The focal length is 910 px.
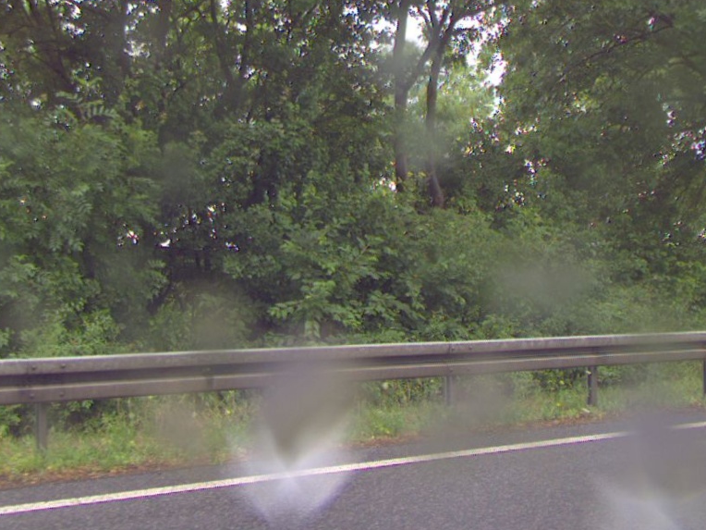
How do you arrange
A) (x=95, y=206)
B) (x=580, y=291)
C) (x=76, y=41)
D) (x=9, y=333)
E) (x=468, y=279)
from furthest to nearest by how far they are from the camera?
(x=580, y=291) → (x=468, y=279) → (x=76, y=41) → (x=95, y=206) → (x=9, y=333)

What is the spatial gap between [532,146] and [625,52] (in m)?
2.46

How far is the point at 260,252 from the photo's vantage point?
1068cm

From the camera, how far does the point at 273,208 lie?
459 inches

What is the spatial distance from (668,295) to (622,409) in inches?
207

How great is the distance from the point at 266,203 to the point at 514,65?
34.2ft

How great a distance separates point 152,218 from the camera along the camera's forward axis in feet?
32.6

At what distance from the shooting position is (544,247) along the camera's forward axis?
12.7 m

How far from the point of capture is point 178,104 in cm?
1077

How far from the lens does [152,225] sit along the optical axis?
33.6ft

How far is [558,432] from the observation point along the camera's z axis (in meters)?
8.45

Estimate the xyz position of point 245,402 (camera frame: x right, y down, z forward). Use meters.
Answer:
(-1.14, 1.38, 9.46)

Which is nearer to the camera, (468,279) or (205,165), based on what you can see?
(205,165)

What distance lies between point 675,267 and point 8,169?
10.8m

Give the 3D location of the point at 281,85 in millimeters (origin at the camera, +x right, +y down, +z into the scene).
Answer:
(-935, -2211, 11617)

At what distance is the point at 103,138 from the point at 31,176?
1.63 metres

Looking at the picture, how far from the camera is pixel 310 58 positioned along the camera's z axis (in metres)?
12.6

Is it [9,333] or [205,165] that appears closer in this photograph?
[9,333]

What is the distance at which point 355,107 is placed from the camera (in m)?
13.9

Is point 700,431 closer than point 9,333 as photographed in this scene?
No

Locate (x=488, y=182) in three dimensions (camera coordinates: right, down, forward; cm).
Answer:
(227, -137, 1622)

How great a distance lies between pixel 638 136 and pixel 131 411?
10.9m

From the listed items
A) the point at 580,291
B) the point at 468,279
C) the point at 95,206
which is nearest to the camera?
the point at 95,206
